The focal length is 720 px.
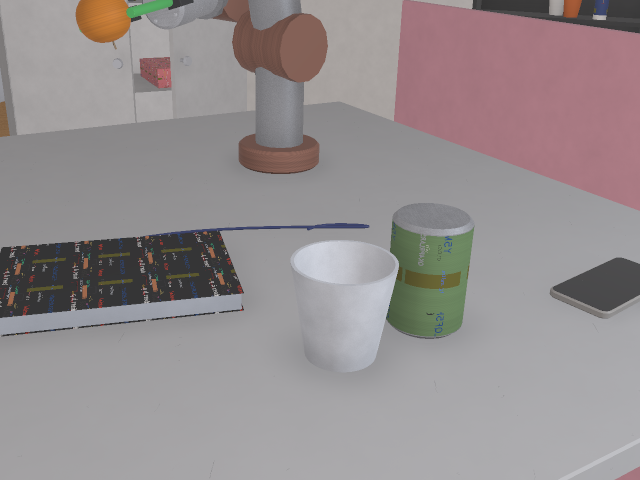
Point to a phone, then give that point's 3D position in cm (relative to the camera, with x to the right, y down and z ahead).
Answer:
(602, 288), at (29.7, 5.1, 75.4)

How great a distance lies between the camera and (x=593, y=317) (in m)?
0.712

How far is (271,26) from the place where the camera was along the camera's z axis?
1.034 m

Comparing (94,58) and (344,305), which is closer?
(344,305)

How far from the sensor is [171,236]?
2.678 feet

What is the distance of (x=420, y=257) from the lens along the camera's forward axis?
0.630 m

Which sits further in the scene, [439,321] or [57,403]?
[439,321]

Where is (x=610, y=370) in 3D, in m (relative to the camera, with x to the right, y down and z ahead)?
(0.253, 0.114, 0.625)

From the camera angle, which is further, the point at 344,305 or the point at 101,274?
the point at 101,274

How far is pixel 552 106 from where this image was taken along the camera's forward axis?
1302 mm

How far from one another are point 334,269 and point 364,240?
0.756ft

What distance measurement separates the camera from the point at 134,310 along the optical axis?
673 millimetres

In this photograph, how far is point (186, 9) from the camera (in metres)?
0.978

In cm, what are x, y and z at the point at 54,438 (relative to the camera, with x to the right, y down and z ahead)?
(-19.3, 14.4, 52.0)

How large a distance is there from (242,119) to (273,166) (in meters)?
0.354

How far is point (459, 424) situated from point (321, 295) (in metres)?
0.145

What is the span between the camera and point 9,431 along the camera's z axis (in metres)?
0.525

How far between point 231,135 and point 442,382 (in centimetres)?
81.1
